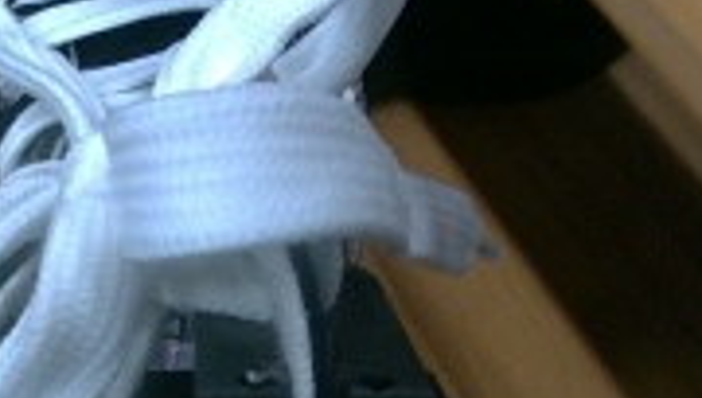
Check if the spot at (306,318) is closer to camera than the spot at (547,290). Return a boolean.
True
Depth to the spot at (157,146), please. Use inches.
3.4 inches
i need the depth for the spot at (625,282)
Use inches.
14.2 inches
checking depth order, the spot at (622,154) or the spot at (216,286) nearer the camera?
The spot at (216,286)
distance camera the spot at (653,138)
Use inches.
16.0 inches
